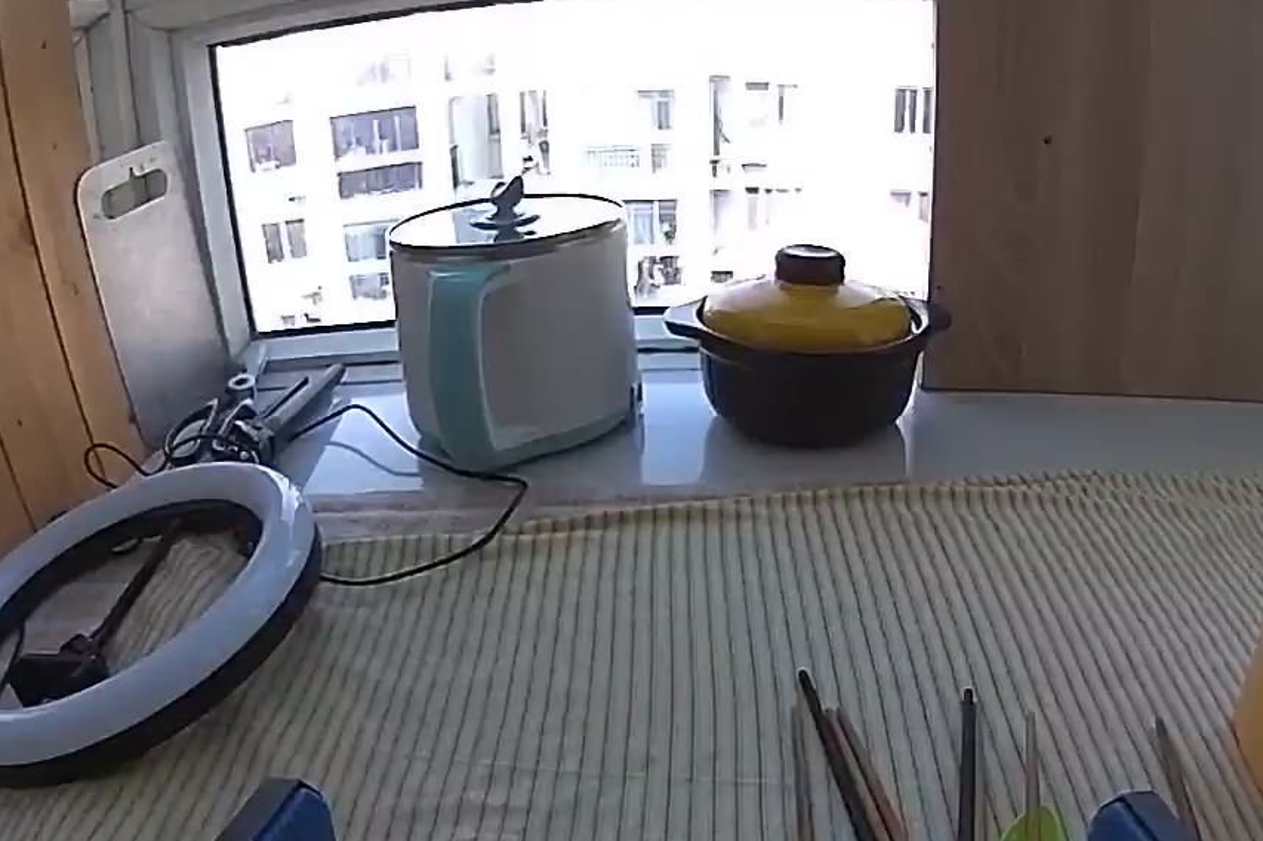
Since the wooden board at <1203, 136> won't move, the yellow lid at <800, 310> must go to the right in the image to meet it.
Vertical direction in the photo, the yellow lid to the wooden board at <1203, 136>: up.
